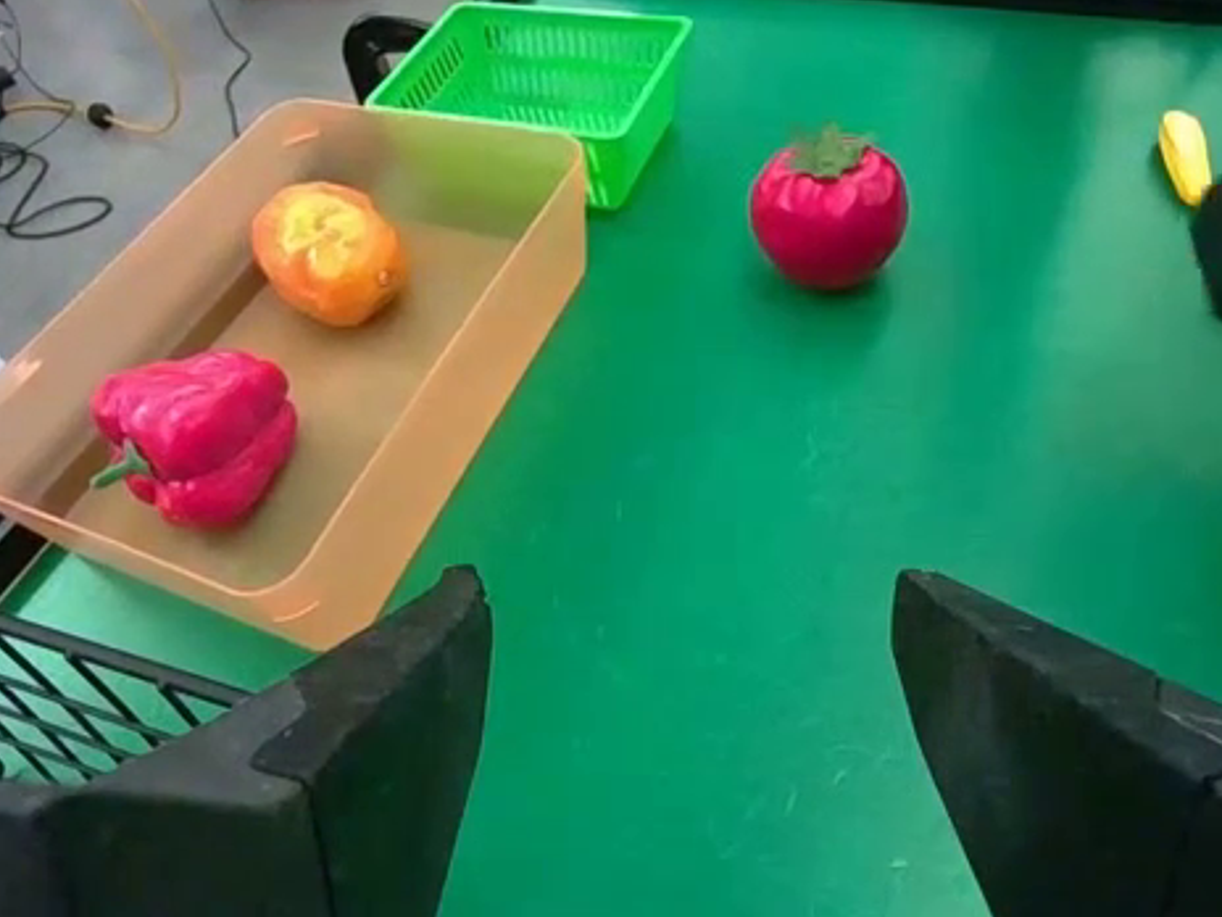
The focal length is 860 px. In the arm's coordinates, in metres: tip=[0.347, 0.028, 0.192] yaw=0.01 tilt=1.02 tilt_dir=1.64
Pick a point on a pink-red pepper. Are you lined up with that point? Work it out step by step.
Pink-red pepper: at (190, 436)
Where the gripper would land, going straight down: (718, 908)
Gap right in the picture ~ -0.192 m
Gap up in the picture ~ 0.158 m
Picture right, in the arm's axes = (cos(yaw), sin(yaw)) = (cos(0.01), sin(0.01)) = (1.000, 0.010)
Picture up, in the arm's axes = (-sin(yaw), cos(yaw)) = (-0.010, 1.000)
Move = gap right * picture right + gap up * picture up = -0.192 * (1.000, 0.010) + 0.158 * (-0.010, 1.000) = (-0.194, 0.156) m
Goal = tip + move = (0.347, 0.028) + (-0.194, 0.156) = (0.153, 0.184) m
Distance to move = sqrt((-0.194)**2 + 0.156**2) = 0.249 m
Lined up (within 0.02 m)? 0.249 >= 0.02, so no
